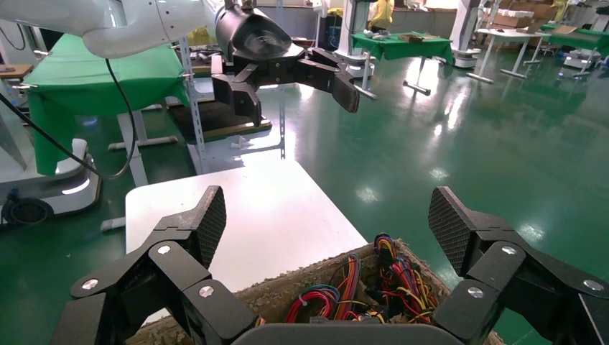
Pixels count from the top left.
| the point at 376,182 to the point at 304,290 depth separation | 1.81 m |
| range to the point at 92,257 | 1.54 m |
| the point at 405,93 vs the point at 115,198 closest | The point at 115,198 |
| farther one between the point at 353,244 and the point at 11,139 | The point at 11,139 |
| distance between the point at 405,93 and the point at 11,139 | 3.55 m |
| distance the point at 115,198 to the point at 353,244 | 1.71 m |
